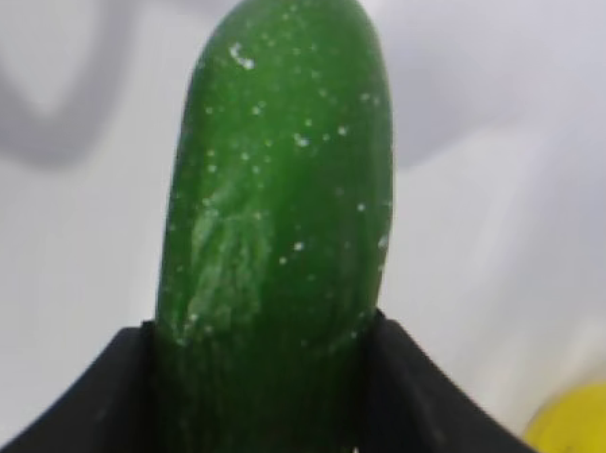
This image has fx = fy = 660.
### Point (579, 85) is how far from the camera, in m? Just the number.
0.182

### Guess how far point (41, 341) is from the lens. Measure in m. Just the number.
0.185

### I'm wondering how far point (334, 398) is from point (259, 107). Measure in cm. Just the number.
5.0

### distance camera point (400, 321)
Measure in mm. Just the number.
187

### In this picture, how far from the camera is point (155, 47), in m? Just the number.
0.177

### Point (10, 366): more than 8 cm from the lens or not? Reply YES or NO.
YES

